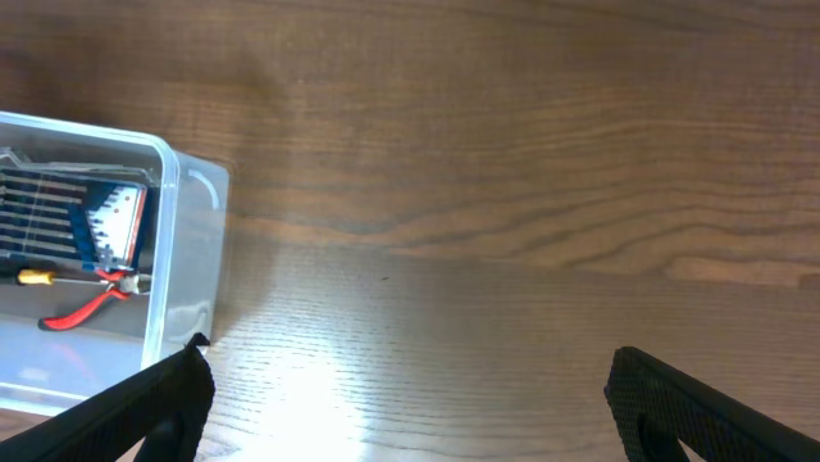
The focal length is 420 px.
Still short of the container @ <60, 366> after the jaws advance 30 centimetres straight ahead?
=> no
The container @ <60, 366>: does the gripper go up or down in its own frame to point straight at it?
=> Down
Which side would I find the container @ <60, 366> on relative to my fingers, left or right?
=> Left!
